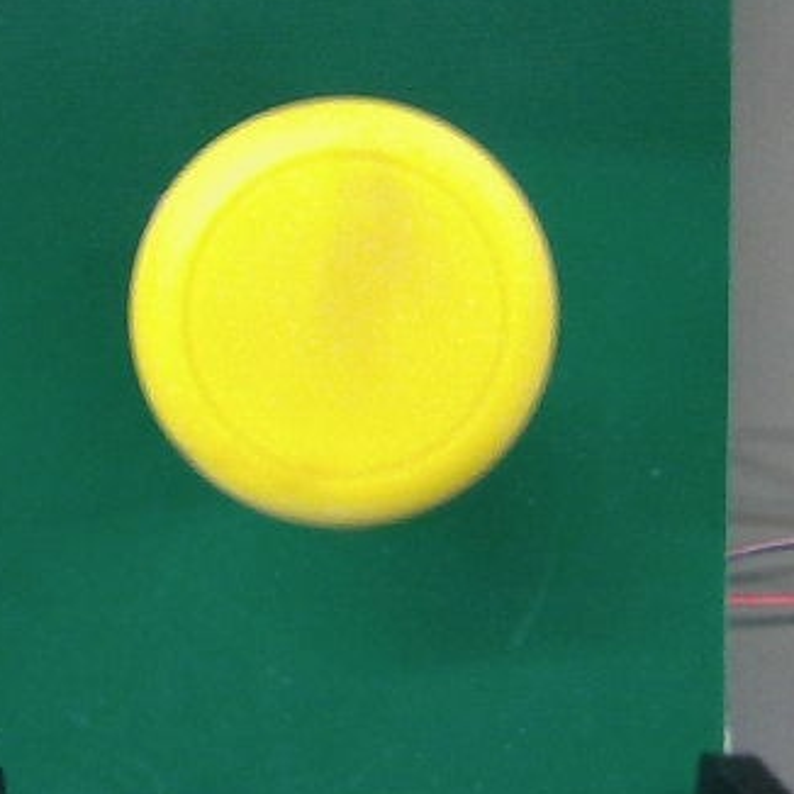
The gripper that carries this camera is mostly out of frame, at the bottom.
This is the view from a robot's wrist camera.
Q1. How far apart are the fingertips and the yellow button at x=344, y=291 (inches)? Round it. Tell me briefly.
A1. Roughly 3in.

